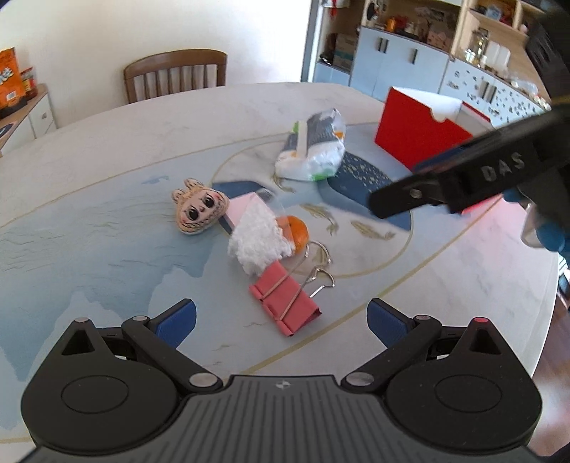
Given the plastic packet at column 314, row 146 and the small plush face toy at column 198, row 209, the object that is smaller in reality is the small plush face toy.
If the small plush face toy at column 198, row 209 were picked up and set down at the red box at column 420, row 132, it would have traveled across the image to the right.
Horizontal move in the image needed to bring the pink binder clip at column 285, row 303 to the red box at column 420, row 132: right.
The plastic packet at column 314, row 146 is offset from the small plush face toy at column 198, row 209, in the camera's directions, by 11.4 cm right, 7.9 cm up and 5.5 cm forward.
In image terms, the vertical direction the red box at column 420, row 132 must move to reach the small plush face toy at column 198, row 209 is down.
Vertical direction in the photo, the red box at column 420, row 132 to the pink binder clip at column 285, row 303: down.
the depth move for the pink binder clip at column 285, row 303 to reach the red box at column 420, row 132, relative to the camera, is farther
